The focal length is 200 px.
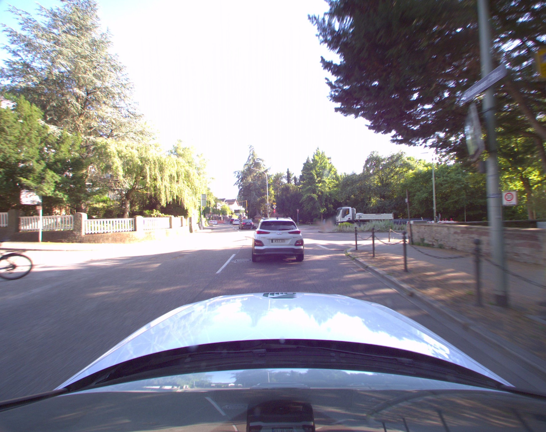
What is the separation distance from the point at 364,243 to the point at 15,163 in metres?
20.2

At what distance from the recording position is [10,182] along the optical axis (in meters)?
11.7

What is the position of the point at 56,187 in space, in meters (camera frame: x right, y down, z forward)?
(-12.30, -1.50, 11.42)

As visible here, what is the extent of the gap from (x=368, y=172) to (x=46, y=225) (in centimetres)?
3751

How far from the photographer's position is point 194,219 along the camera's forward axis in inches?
1108

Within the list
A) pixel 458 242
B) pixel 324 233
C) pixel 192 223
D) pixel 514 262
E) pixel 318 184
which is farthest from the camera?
pixel 318 184

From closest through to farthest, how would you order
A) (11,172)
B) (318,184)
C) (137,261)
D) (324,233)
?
(137,261), (11,172), (324,233), (318,184)

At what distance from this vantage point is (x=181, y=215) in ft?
66.6

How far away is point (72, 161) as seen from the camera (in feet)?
43.8

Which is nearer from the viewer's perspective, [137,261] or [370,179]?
[137,261]

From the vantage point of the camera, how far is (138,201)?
70.1 feet

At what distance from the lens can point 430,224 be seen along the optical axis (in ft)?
30.1

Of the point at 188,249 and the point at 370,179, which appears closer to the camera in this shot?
the point at 188,249

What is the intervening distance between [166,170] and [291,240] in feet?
36.7

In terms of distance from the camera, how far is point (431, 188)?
2614 centimetres

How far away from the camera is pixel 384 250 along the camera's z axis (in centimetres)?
888

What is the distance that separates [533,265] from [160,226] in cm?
1807

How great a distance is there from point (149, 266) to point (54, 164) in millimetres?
11003

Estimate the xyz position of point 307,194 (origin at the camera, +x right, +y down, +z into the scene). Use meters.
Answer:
(6.46, -4.33, 43.34)

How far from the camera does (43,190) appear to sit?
1058cm

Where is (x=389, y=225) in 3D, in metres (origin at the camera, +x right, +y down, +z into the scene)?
(11.74, 1.14, 21.27)

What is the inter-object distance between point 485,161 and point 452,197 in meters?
29.0
